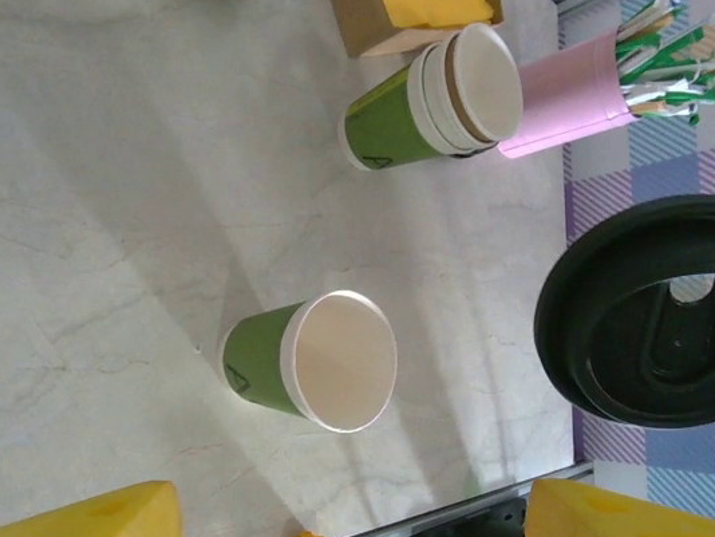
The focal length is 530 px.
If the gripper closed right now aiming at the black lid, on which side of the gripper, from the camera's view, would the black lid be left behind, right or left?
right

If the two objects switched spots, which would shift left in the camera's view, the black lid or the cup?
the black lid

